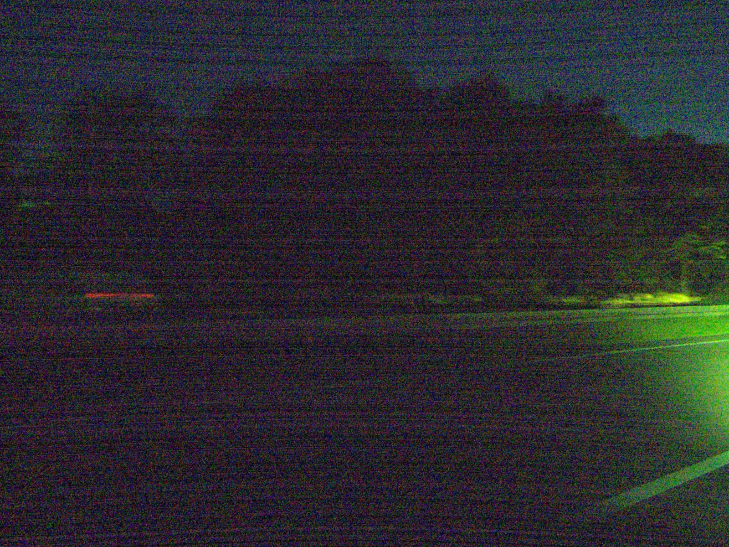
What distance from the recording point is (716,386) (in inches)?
264

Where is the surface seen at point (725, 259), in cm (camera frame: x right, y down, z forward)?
(3809, -140, 4867)

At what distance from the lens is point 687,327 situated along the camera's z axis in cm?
1314

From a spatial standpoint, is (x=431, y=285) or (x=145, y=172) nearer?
(x=431, y=285)

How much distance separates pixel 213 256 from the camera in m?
34.4

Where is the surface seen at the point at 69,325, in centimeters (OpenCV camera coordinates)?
(-375, 63, 558)

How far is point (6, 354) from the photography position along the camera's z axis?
497cm

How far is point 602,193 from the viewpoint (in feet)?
121

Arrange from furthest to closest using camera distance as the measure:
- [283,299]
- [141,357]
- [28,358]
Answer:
[283,299], [141,357], [28,358]

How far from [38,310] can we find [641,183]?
186 ft

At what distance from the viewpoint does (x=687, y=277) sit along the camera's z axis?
5159cm

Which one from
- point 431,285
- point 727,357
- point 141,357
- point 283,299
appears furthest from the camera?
point 431,285

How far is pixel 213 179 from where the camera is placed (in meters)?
55.3

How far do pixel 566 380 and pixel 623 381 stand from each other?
87cm

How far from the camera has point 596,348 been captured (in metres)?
10.0

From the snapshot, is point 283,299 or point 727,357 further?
point 283,299

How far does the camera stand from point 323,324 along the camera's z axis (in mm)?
7092

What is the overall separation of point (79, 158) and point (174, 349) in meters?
56.7

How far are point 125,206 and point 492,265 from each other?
4125cm

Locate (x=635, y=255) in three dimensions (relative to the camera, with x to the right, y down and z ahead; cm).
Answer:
(2429, -158, 4112)

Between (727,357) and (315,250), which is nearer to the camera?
(727,357)

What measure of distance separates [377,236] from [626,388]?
29.6m

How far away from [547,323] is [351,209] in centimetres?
2825
